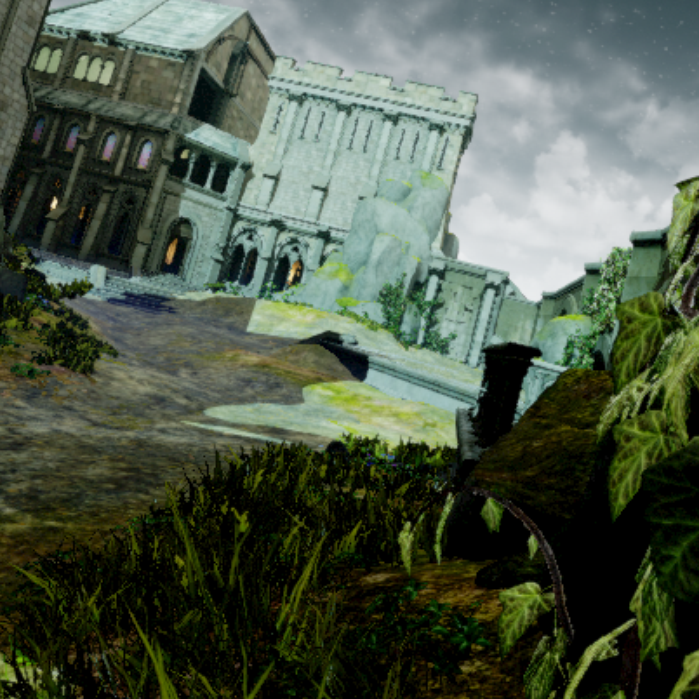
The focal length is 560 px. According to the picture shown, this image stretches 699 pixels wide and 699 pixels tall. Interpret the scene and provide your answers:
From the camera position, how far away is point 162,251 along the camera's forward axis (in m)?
34.6

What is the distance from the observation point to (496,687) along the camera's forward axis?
163 cm

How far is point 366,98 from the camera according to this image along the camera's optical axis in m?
35.0

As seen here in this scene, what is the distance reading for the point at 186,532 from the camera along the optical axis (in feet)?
6.67

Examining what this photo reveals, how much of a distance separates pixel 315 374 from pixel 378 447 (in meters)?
8.10

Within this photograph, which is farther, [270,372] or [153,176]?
[153,176]

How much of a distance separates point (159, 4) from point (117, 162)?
13.9 m

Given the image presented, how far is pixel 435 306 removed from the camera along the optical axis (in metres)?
33.9

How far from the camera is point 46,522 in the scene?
3.89 metres

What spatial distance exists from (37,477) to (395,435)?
719 cm

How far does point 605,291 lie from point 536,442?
608 inches

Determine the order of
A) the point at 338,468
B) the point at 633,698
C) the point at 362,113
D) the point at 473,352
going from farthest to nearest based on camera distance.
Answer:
the point at 362,113
the point at 473,352
the point at 338,468
the point at 633,698

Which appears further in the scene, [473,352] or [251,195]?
[251,195]

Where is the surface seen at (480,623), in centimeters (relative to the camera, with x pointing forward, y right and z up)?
(193, 44, -89)

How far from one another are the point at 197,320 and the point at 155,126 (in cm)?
1557

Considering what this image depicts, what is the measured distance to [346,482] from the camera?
6.08m

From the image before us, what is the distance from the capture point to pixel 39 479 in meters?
4.88

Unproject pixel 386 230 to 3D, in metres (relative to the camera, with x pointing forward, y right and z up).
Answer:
(32.88, 2.29, 7.33)

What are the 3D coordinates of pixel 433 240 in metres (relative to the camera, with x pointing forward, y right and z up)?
(34.11, 5.33, 6.96)

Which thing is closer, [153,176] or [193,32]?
[153,176]

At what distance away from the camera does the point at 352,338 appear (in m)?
22.4

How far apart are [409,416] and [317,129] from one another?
2827cm

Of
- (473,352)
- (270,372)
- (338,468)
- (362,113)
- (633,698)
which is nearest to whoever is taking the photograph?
(633,698)
